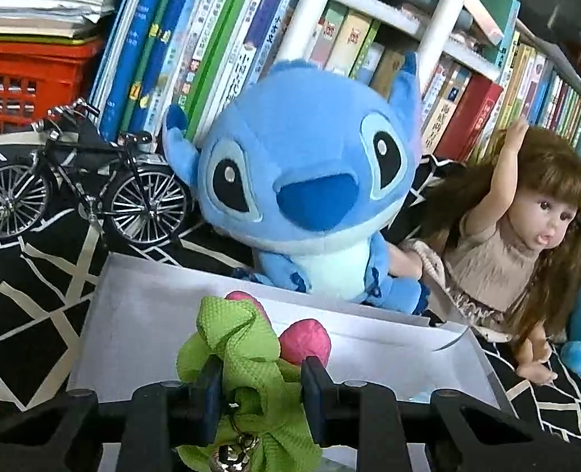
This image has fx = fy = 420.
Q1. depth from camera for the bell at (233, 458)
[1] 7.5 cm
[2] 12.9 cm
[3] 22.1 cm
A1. [2]

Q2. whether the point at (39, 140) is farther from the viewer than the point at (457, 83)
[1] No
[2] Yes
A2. [1]

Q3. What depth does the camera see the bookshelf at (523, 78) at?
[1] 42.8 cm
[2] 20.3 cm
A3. [1]

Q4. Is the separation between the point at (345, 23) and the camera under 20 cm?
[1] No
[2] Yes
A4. [1]

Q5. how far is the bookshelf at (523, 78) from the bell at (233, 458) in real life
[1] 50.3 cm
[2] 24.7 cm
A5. [1]

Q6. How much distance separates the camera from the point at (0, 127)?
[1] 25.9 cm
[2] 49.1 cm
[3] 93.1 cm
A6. [1]

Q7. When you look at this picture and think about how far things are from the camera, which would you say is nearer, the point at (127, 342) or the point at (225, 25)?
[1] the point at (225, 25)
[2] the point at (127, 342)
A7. [2]

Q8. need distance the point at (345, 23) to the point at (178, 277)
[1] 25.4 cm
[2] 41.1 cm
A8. [1]

